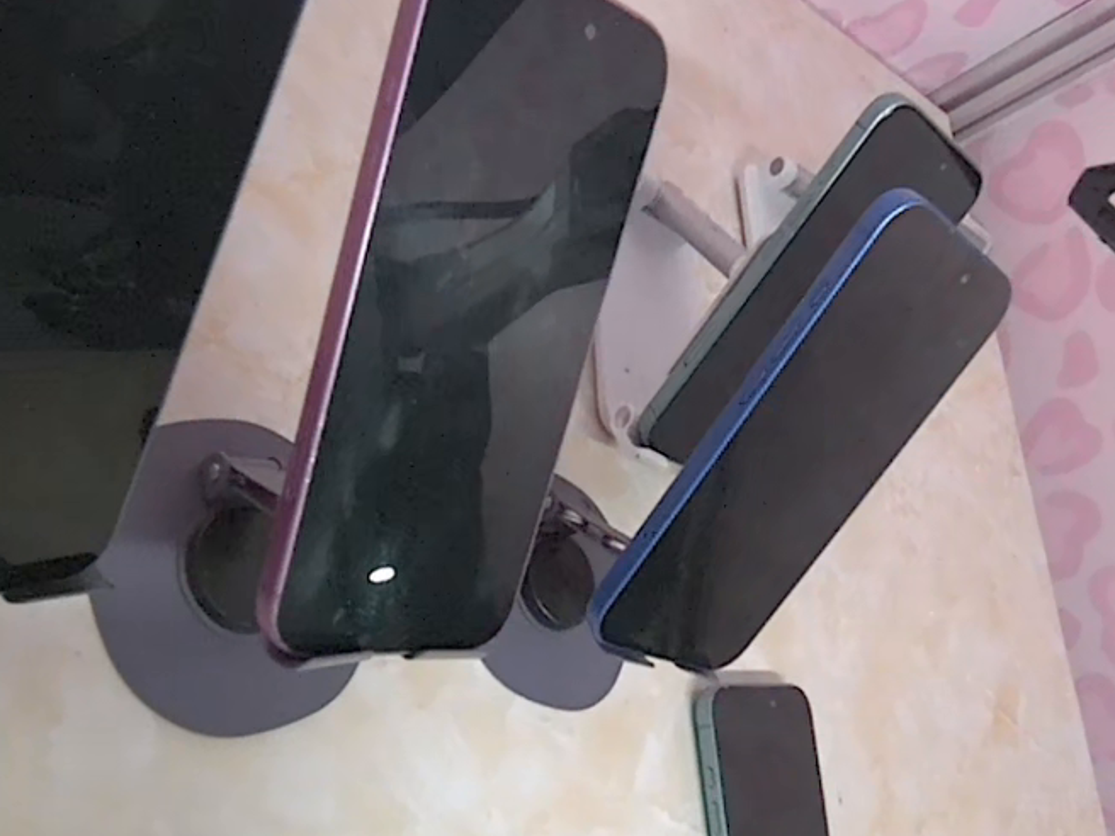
Moving at the same steady speed straight from the camera, which could the gripper reach last, the blue phone at x=905, y=306 or the teal phone at x=757, y=745?
Options: the blue phone | the teal phone
the teal phone
If fog creeps into the image from the top edge, which of the blue phone at x=905, y=306 or the teal phone at x=757, y=745 is swallowed first?
Options: the teal phone | the blue phone
the blue phone
A horizontal line sweeps up the photo from the bottom edge. Which of the blue phone at x=905, y=306 or the teal phone at x=757, y=745 does it touch first?
Options: the teal phone | the blue phone
the teal phone
After the wrist spins the camera 360 degrees about its viewing axis, where does the teal phone at x=757, y=745 appear, left or right?
Options: right | left
right
